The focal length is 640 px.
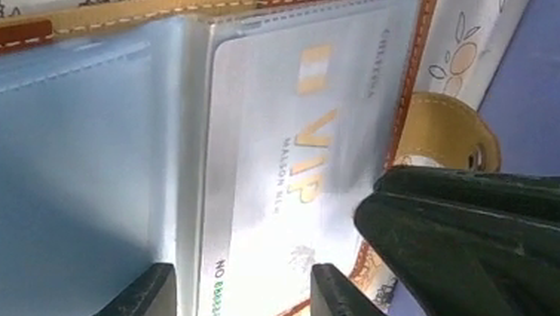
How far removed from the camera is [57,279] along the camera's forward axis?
0.123 meters

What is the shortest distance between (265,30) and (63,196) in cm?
5.1

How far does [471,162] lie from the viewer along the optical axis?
18.8 centimetres

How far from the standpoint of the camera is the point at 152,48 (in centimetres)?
11.7

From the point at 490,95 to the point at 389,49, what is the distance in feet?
0.264

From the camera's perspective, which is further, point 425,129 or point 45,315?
point 425,129

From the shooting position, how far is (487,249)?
144 mm

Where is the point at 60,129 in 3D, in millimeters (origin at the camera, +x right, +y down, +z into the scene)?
(-38, -5, 108)

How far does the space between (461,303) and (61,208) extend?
0.098 metres

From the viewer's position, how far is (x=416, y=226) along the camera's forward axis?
0.155 metres

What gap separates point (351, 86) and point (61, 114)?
7.4 centimetres

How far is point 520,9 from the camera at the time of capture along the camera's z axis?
0.215m

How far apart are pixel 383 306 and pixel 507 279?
118mm

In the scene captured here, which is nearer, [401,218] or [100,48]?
[100,48]

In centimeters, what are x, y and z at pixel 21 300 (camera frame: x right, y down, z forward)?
(-4.9, 2.7, 11.8)

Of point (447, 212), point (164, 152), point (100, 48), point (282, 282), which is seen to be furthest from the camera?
point (282, 282)

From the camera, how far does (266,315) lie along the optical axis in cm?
18.6

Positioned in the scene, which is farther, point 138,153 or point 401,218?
point 401,218

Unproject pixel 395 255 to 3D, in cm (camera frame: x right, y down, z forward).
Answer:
(2.9, 2.5, 16.4)

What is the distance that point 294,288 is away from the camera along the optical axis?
0.186 metres

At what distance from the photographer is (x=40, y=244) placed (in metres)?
0.116

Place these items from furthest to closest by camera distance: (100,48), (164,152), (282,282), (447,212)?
(282,282)
(447,212)
(164,152)
(100,48)

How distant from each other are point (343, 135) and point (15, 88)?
0.287 feet
